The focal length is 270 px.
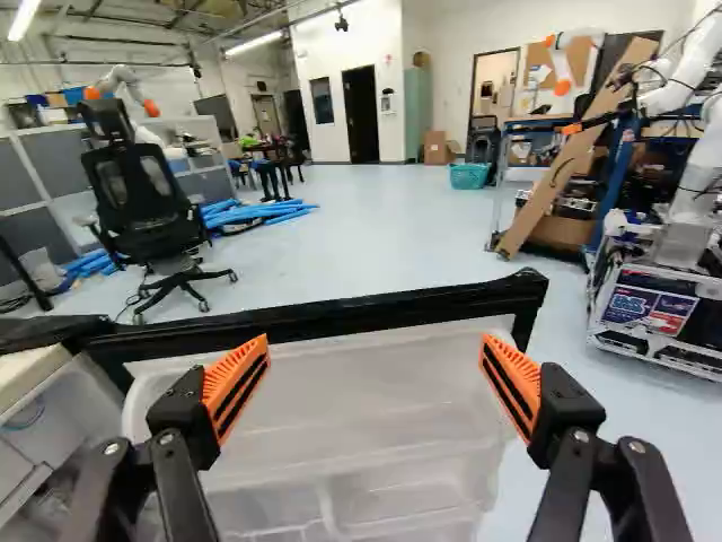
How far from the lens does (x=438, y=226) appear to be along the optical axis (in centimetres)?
270.5

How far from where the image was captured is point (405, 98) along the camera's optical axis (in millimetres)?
5553

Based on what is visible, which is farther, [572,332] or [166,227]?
[166,227]

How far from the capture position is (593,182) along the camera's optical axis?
210.3 cm

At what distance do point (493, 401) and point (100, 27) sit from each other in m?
8.632

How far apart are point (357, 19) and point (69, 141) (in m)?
5.816

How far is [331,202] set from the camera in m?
3.831

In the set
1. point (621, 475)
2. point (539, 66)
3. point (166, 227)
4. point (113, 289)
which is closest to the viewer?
point (621, 475)

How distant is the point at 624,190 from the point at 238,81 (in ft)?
29.196

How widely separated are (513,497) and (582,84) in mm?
4920

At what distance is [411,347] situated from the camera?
289mm

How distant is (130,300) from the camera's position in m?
1.789

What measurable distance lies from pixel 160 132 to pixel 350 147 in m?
4.873

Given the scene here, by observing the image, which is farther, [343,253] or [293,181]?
[293,181]

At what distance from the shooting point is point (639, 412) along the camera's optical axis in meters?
0.961

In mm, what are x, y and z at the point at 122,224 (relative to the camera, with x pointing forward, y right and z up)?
(1427, -1354, 320)

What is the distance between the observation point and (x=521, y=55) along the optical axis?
200.43 inches

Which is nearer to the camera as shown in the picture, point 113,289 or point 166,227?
point 166,227

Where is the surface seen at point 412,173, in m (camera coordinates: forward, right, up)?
(5.445, 0.804, 2.226)

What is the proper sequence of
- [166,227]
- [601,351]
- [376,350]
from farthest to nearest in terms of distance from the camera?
[166,227]
[601,351]
[376,350]

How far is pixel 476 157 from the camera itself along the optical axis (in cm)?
429.5

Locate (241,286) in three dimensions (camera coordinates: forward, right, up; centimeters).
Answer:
(191.4, -93.2, -2.2)

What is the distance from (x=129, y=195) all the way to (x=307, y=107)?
22.923 ft
